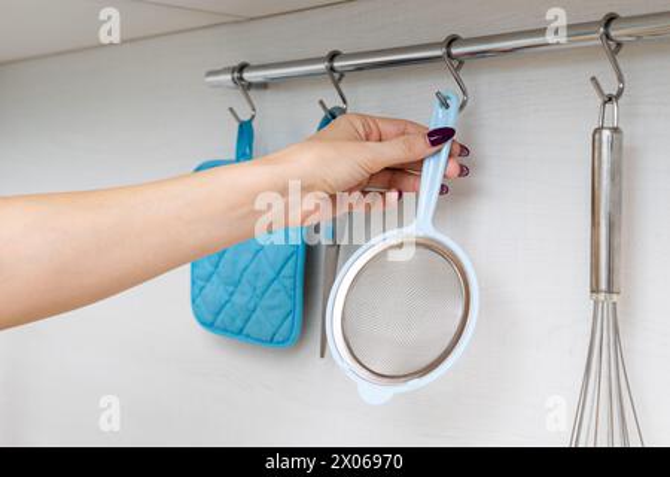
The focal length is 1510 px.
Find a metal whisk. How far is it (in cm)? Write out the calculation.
Position in the image: (603, 345)
Endpoints: (606, 443), (609, 14)
Size in the image = √((609 − 606)² + (443 − 14)²) = 429 px
Real size ≈ 27.7 cm
Distance from the camera = focal length × real size ÷ size in the image = 1510 × 27.7 ÷ 429 = 97.5 cm
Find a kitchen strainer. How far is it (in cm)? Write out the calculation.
Position in the image: (405, 294)
Endpoints: (375, 401), (456, 97)
Size in the image = √((456 − 375)² + (401 − 97)²) = 315 px
Real size ≈ 21.7 cm
Distance from the camera = focal length × real size ÷ size in the image = 1510 × 21.7 ÷ 315 = 104.0 cm
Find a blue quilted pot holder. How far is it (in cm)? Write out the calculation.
Position in the image: (250, 279)
Endpoints: (241, 124), (256, 342)
Size in the image = √((256 − 241)² + (342 − 124)²) = 219 px
Real size ≈ 17.5 cm
Distance from the camera = focal length × real size ÷ size in the image = 1510 × 17.5 ÷ 219 = 120.7 cm
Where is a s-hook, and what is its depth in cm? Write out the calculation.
Position in the image: (612, 61)
Endpoints: (609, 14), (609, 103)
Size in the image = 103 − 14 = 89 px
Real size ≈ 5.7 cm
Distance from the camera = focal length × real size ÷ size in the image = 1510 × 5.7 ÷ 89 = 96.7 cm
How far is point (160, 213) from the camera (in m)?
0.991
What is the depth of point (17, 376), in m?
1.583
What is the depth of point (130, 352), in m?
1.419
